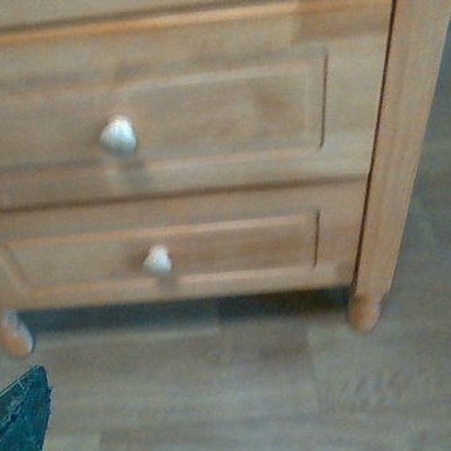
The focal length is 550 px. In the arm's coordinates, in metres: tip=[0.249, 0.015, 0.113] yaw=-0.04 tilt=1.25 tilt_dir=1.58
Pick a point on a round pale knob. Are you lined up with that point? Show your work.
Round pale knob: pixel (116, 135)
Where the gripper would land, going straight down: below the image
Error right in the image: about -0.102 m
Error up in the image: about 0.273 m
Image right, in the arm's axes = (cos(yaw), sin(yaw)) = (cos(-0.04), sin(-0.04)) = (0.999, -0.040)
Image up, in the arm's axes = (-sin(yaw), cos(yaw)) = (0.040, 0.999)
Move = error right * image right + error up * image up = -0.102 * (0.999, -0.040) + 0.273 * (0.040, 0.999) = (-0.091, 0.277) m
Target = tip + move = (0.249, 0.015) + (-0.091, 0.277) = (0.158, 0.292) m
Length of the move = sqrt((-0.091)^2 + 0.277^2) = 0.292 m
Lined up (within 0.02 m)? 0.292 >= 0.02, so no
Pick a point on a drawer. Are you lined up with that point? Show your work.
Drawer: pixel (257, 241)
Where the gripper would land, going straight down: below the image
Error right in the image: about -0.013 m
Error up in the image: about 0.299 m
Image right, in the arm's axes = (cos(yaw), sin(yaw)) = (cos(-0.04), sin(-0.04)) = (0.999, -0.040)
Image up, in the arm's axes = (-sin(yaw), cos(yaw)) = (0.040, 0.999)
Move = error right * image right + error up * image up = -0.013 * (0.999, -0.040) + 0.299 * (0.040, 0.999) = (-0.001, 0.299) m
Target = tip + move = (0.249, 0.015) + (-0.001, 0.299) = (0.248, 0.314) m
Length of the move = sqrt((-0.001)^2 + 0.299^2) = 0.299 m
Lined up (within 0.02 m)? 0.299 >= 0.02, so no
